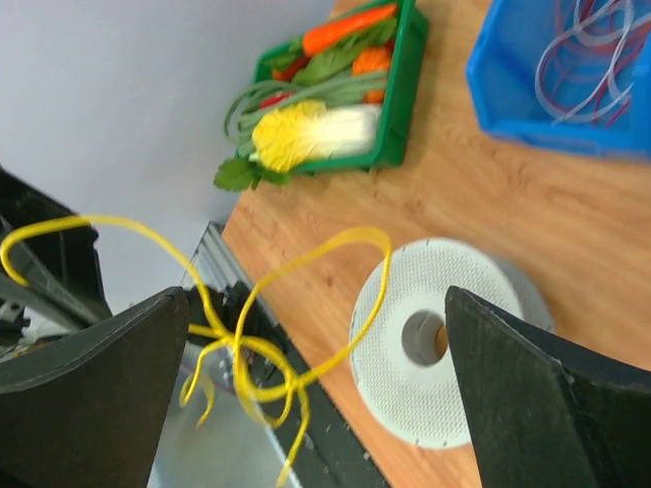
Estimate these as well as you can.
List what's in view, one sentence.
A green tray of vegetables, a blue bin with thin red and clear strands, a white roll with a hollow core, a looped yellow cord, dark gripper fingers and a wood-look tabletop.

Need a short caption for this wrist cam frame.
Looped yellow cord by the gripper over a wooden tabletop

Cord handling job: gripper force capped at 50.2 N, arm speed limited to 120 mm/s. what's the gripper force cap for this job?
50.2 N

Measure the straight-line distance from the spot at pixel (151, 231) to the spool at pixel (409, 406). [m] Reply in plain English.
Measured in 3D, the distance from the spot at pixel (151, 231) to the spool at pixel (409, 406) is 0.633 m.

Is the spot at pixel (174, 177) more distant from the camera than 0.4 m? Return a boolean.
true

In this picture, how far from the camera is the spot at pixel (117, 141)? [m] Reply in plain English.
The camera sees the spot at pixel (117, 141) at a depth of 0.783 m.

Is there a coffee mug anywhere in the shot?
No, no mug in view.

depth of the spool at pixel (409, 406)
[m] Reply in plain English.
The spool at pixel (409, 406) is at a depth of 0.424 m.

